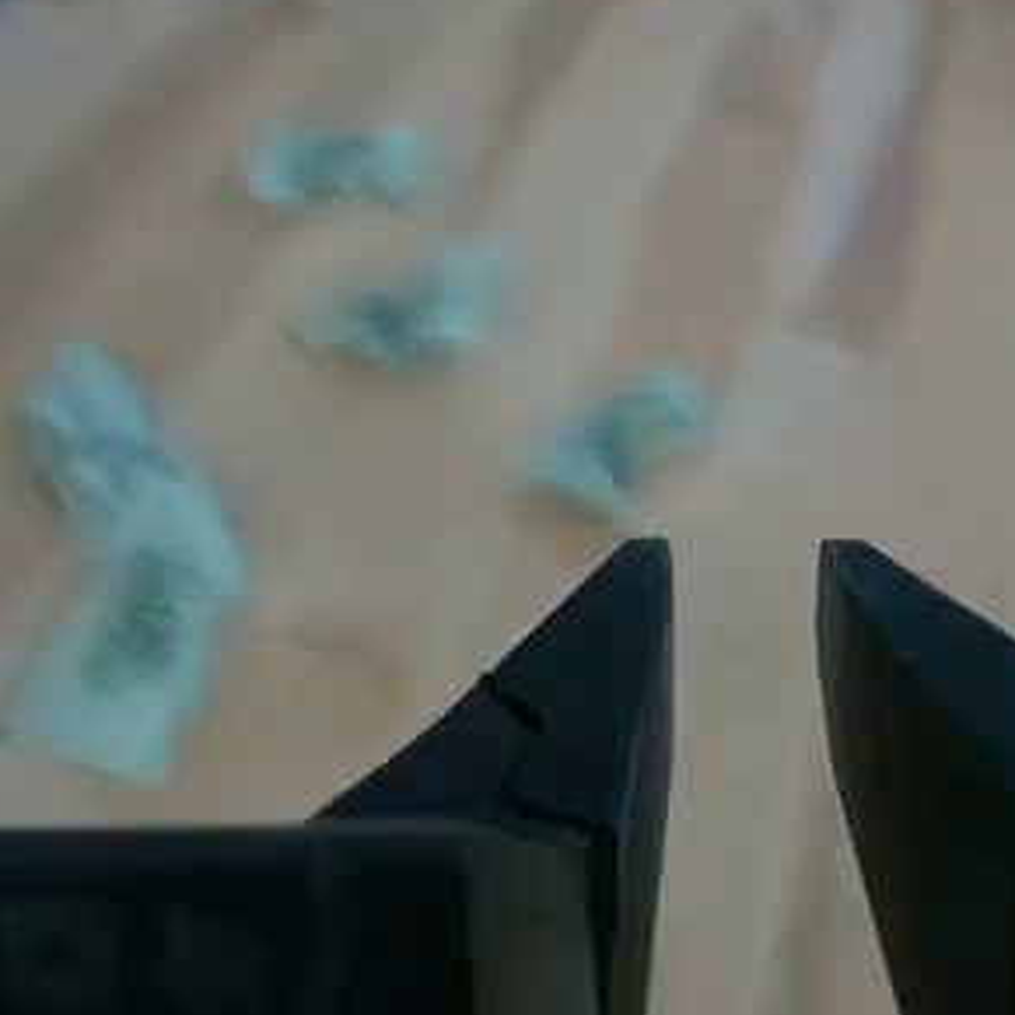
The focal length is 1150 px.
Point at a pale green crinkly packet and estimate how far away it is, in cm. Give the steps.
Position in the image: (649, 418)
Edge pixels: (589, 408), (656, 469)
Span in pixels = sqrt((656 - 589)^2 + (469 - 408)^2) = 91 px
True span: about 2.4 cm
Depth = focal length * true span / span in pixels = 1150 * 2.4 / 91 = 30.3 cm
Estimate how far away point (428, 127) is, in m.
0.369
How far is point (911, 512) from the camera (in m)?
0.301
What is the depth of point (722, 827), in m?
0.240
